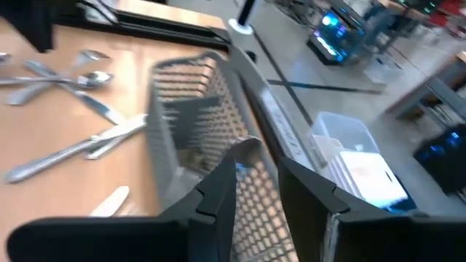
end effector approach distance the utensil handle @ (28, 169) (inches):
6
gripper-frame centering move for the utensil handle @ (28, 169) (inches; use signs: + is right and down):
[-11, 4]
